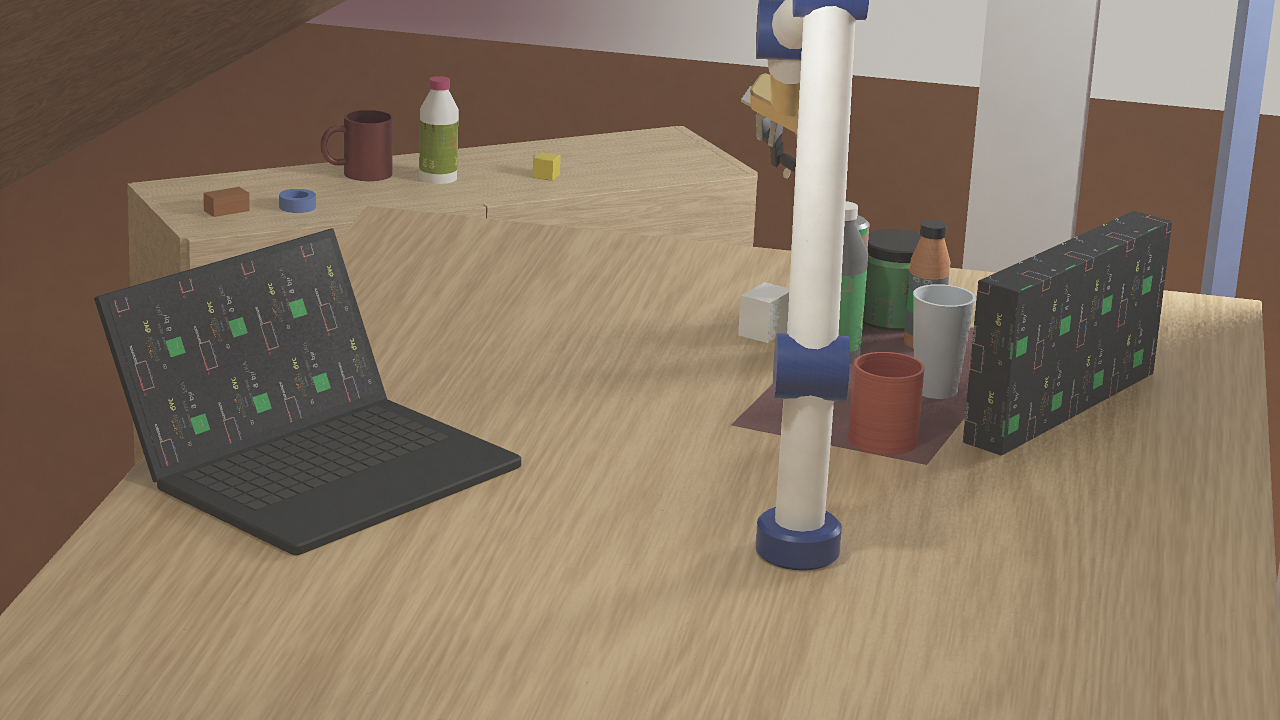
<question>Estimate the depth separation of the block at column 764, row 312 relative to the point at column 367, row 487. (Unit: m) Roughly is fine. Leave out the unit.</question>
<answer>0.4</answer>
<question>More than 6 m between the camera and the laptop at column 278, row 400?</question>
<answer>no</answer>
<question>Not the pixel distance, the real one: how far is the mug at column 886, row 403 from the point at column 121, row 337 (m)? Roughly is fine. Leave out the unit.</question>
<answer>0.8</answer>
